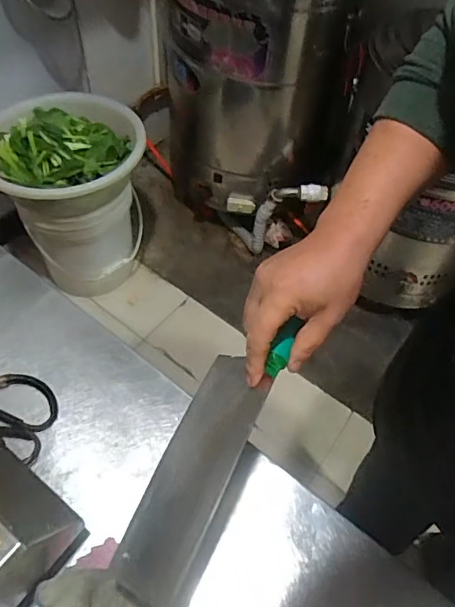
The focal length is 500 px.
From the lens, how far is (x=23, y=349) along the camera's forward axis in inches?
22.99

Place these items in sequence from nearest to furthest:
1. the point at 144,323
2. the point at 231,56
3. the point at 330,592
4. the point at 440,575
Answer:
the point at 330,592 < the point at 440,575 < the point at 231,56 < the point at 144,323

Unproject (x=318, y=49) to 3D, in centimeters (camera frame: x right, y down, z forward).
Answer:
(23.4, -65.6, 120.2)

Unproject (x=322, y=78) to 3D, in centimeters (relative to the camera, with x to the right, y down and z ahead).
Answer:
(25.9, -61.6, 128.1)

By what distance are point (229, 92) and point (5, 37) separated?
24.64 inches

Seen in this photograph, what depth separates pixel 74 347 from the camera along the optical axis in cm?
58.7

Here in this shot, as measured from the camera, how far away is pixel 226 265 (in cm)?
161.7

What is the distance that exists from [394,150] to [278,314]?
0.567 ft

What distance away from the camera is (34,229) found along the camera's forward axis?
4.135ft

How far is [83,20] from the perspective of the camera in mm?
1428

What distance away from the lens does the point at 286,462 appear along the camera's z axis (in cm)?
130.0

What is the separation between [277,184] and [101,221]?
574 mm

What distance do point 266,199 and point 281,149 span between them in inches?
6.32

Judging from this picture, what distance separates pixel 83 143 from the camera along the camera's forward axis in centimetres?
126.2

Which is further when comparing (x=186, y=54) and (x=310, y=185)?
(x=310, y=185)

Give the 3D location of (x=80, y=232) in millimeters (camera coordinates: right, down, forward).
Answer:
(-379, -190, 1296)

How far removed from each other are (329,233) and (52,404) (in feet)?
1.12

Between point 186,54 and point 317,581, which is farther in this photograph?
point 186,54

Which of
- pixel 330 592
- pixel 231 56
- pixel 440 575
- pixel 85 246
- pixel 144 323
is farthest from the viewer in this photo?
pixel 144 323

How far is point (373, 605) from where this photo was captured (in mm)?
466

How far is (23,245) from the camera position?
1600mm

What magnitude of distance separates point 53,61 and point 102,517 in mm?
1425

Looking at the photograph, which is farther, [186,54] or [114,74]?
[114,74]
